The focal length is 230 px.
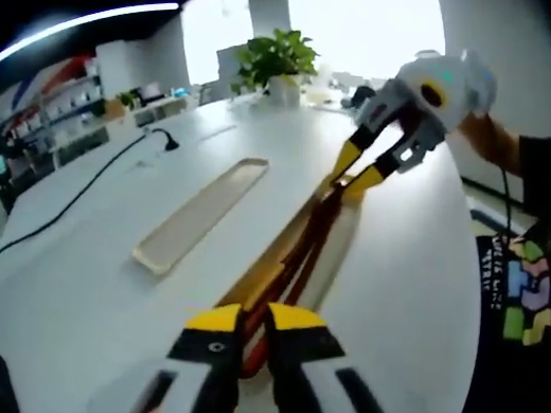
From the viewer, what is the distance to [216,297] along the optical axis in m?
0.158

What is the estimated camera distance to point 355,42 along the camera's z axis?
5.833 feet

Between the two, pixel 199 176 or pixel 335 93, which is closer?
pixel 199 176

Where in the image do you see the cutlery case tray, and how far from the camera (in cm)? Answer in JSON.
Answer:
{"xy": [339, 245], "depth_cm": 19.7}

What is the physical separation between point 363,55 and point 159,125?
85.11 inches

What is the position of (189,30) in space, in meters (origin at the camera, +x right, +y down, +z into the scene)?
(-1.418, -3.085, 2.729)

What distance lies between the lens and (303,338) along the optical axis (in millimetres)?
72

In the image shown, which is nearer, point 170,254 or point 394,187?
point 170,254

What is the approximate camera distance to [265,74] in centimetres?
85.4

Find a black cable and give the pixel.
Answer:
[78,196]

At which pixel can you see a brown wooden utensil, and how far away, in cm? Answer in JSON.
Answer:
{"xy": [288, 263], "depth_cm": 18.1}

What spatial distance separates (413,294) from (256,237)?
0.153 metres

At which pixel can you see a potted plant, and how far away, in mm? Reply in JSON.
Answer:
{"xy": [274, 60], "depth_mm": 810}

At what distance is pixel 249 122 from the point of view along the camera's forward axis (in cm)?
63.2

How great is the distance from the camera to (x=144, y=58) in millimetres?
3380

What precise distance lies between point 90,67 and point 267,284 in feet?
16.434

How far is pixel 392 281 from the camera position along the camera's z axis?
0.517 feet

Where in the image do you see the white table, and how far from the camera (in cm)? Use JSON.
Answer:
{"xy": [102, 274], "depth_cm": 17.0}

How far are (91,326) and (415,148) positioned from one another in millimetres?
348

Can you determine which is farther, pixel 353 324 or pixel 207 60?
pixel 207 60

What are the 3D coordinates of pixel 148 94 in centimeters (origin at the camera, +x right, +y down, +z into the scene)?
(-175.6, -159.7, 247.4)

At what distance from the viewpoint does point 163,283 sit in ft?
0.551
